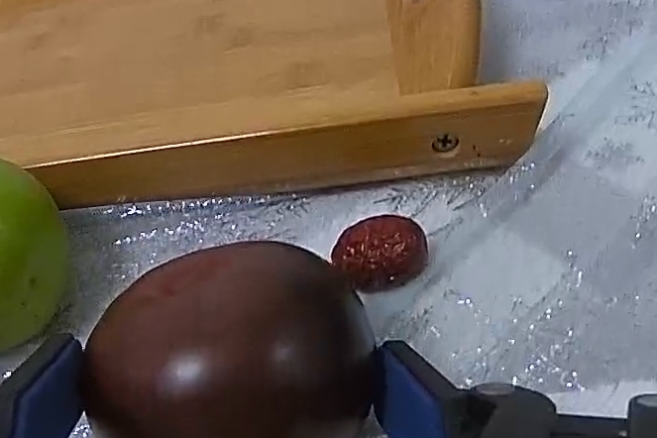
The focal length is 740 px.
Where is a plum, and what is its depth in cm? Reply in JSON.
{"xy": [233, 371], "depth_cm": 11.8}
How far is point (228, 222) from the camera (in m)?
0.230
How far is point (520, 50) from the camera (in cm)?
27.2
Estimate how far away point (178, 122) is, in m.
0.271
